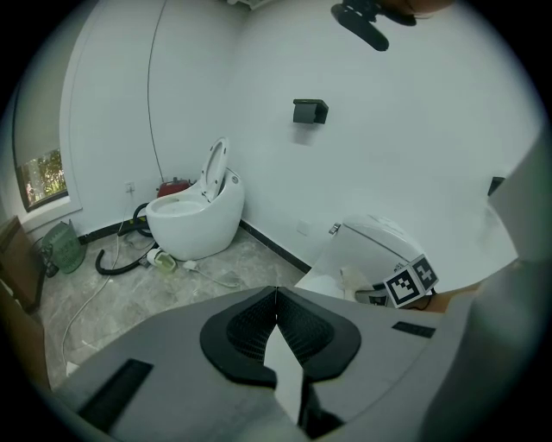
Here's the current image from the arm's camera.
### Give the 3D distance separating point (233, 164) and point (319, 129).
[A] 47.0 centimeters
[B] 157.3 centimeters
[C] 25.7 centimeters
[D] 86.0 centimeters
[D] 86.0 centimeters

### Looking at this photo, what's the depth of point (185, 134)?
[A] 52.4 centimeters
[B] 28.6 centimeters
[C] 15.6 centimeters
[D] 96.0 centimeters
[D] 96.0 centimeters

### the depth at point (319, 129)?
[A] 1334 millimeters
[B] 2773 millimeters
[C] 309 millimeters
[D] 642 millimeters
[D] 642 millimeters

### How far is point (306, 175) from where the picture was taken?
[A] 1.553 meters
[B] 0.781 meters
[B] 0.781 meters

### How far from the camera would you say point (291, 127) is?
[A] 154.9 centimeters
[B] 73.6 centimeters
[B] 73.6 centimeters

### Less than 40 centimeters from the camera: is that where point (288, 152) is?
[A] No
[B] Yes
[A] No

